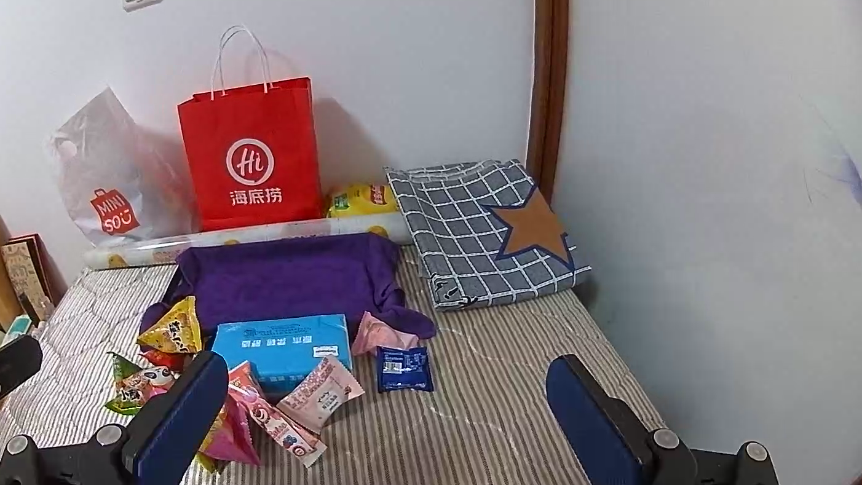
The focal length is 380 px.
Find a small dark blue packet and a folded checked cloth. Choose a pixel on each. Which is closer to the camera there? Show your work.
Small dark blue packet: pixel (403, 369), depth: about 40.1 cm
Folded checked cloth: pixel (487, 229), depth: about 61.3 cm
Depths: 40.1 < 61.3
Closer: small dark blue packet
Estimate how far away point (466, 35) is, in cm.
64.0
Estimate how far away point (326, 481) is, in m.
0.308
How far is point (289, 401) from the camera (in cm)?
34.2
